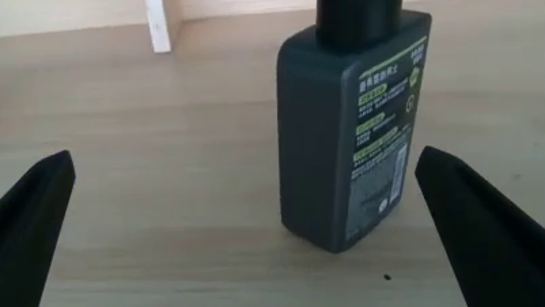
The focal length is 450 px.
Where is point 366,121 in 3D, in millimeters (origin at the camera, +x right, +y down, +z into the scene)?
(40, -13, 200)

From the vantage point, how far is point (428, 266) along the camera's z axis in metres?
0.234

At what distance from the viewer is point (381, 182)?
0.756ft

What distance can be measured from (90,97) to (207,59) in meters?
0.124

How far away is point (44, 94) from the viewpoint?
0.420 metres

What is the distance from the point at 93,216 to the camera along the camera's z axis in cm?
26.6

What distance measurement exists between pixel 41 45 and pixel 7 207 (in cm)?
52.0

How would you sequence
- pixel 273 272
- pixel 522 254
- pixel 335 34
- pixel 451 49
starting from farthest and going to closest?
pixel 451 49 > pixel 273 272 > pixel 335 34 > pixel 522 254

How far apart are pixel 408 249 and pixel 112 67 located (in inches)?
14.02

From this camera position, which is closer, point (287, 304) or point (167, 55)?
point (287, 304)

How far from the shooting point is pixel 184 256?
0.782ft

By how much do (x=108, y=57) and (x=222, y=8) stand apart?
0.146 metres

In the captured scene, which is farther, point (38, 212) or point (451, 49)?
point (451, 49)

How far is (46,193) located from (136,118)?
282 millimetres

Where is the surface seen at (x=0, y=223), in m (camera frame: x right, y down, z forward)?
(-0.055, 0.014, 0.084)

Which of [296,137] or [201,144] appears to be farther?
[201,144]

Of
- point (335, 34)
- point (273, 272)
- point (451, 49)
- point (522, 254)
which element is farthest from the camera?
point (451, 49)

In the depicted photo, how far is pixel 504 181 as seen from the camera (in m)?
0.294

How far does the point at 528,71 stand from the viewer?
0.404 meters

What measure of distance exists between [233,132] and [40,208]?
0.256 meters

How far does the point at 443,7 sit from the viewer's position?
51.3 cm

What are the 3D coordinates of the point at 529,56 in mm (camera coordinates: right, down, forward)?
(221, -83, 423)

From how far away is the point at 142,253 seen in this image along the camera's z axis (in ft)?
0.788
